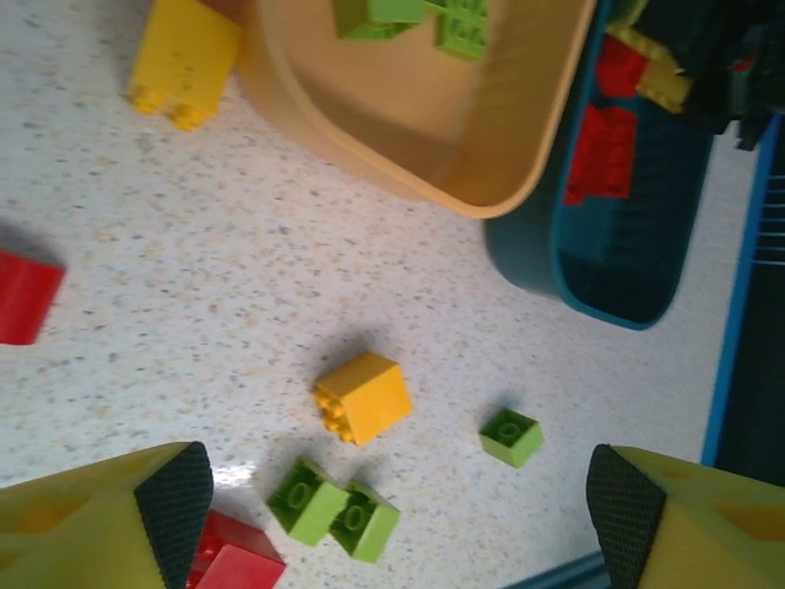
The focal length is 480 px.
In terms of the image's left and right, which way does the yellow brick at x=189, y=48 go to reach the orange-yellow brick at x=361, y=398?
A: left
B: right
B: right

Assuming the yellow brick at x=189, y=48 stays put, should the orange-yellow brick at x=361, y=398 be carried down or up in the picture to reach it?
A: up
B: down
A: up

